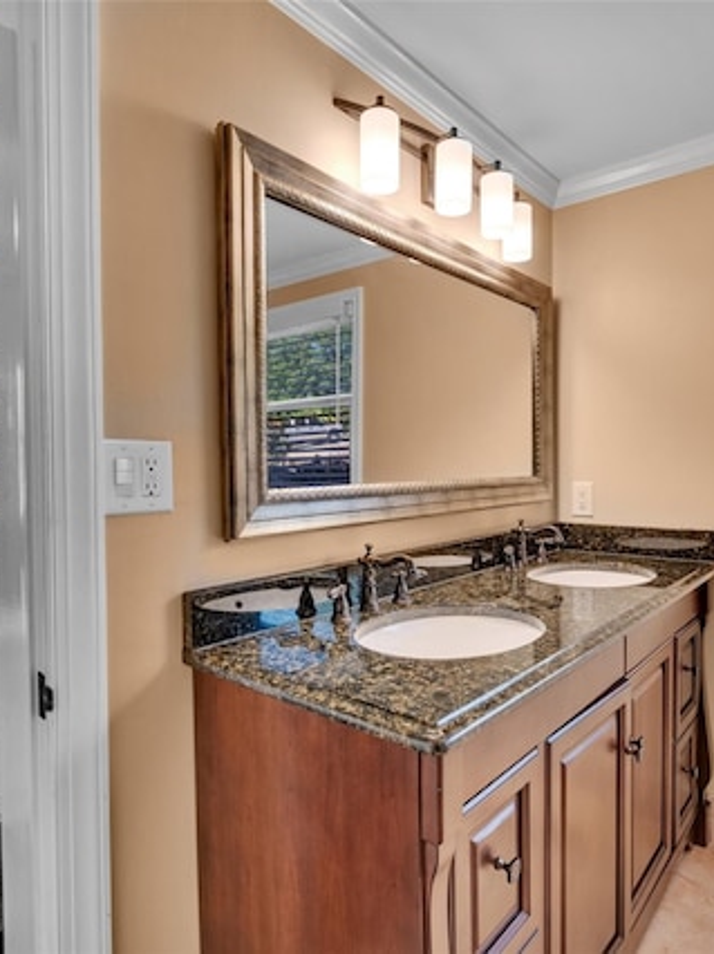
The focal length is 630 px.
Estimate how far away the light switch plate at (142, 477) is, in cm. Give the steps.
Endpoints: (137, 439), (137, 513)
Real span ≈ 12.5 cm
Span in pixels = 513 - 439 = 74 px
Depth = focal length · real span / span in pixels = 630 · 12.5 / 74 = 106.4 cm
